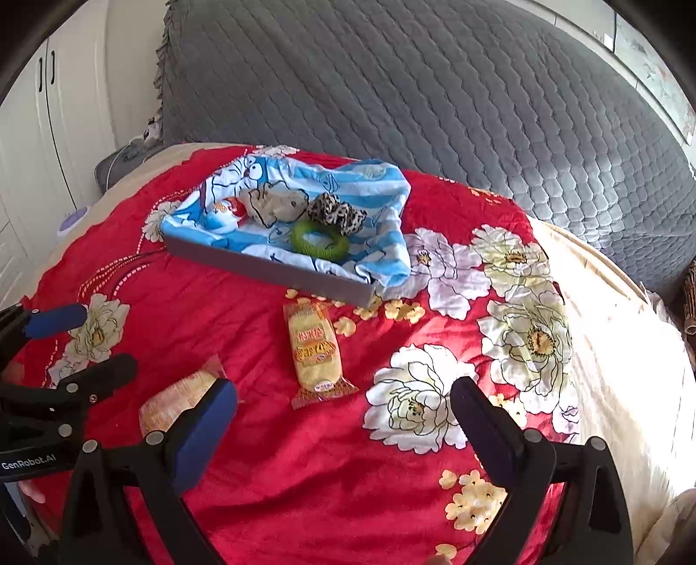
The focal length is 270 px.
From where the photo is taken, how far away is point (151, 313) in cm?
25.7

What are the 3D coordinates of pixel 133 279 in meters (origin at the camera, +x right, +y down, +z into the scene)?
(-0.295, -0.033, 0.285)

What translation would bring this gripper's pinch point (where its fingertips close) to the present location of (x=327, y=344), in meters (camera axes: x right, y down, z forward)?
(-0.017, -0.001, 0.099)

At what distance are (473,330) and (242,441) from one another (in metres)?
0.246

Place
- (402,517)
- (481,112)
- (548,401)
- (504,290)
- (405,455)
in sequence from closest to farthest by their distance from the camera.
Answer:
1. (402,517)
2. (405,455)
3. (548,401)
4. (504,290)
5. (481,112)

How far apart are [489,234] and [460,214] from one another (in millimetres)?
62

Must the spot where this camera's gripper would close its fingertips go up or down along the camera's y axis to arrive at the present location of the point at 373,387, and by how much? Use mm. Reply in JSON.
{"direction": "down", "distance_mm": 34}

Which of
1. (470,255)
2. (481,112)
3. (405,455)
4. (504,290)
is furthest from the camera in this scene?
(481,112)

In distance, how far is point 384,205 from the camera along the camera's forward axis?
37.5cm

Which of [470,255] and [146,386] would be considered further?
[470,255]

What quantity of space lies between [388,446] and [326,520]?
7.7cm

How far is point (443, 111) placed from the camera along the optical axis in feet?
1.503

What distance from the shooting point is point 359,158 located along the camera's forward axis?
0.584m

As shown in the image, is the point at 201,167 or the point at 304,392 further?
the point at 201,167

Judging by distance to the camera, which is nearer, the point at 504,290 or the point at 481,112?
the point at 504,290

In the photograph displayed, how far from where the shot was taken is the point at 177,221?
0.964ft

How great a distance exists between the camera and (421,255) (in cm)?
33.0

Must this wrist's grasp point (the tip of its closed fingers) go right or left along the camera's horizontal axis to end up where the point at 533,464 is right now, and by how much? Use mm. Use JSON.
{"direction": "right", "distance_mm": 51}

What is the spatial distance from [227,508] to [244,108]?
806 mm

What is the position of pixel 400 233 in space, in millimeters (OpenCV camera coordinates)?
(58, -75, 273)

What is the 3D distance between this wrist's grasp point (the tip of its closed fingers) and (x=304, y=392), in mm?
99

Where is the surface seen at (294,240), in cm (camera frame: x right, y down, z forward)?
(-6.1, -7.4, 30.6)

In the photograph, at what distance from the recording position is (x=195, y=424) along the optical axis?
7.3 cm

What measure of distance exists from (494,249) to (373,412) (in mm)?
292

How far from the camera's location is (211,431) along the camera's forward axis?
8.1cm

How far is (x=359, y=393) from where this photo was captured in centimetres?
21.5

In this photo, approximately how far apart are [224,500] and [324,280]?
0.225 meters
